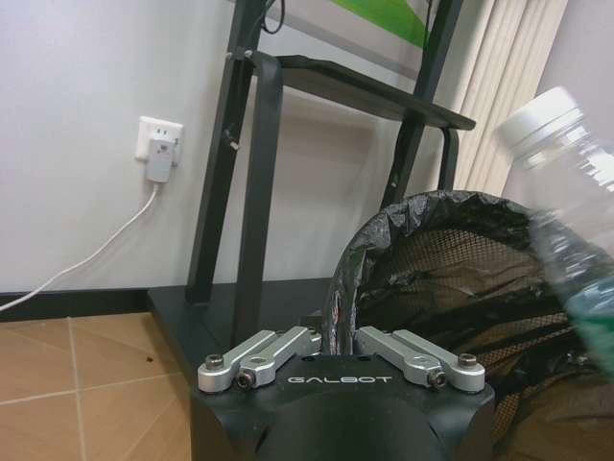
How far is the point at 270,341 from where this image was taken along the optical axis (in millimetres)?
165

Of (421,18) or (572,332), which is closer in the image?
(572,332)

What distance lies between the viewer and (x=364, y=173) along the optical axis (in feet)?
3.62

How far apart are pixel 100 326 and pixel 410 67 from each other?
3.342ft

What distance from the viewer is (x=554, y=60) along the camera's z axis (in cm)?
116.5

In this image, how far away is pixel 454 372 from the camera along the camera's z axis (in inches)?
5.00

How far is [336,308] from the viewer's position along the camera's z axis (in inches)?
7.64

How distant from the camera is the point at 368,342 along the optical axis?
0.17m

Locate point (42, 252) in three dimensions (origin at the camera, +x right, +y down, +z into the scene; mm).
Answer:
(-515, 30, 724)

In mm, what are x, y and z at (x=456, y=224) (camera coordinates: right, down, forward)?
(102, -9, 260)

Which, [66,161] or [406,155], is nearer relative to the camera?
[66,161]

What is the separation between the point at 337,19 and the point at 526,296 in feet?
2.77

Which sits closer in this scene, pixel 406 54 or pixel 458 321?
pixel 458 321

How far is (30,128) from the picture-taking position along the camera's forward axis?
649mm

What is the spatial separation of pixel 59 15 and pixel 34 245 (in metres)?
0.41

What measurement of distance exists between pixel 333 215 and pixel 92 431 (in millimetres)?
756

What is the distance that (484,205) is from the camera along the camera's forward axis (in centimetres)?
25.0
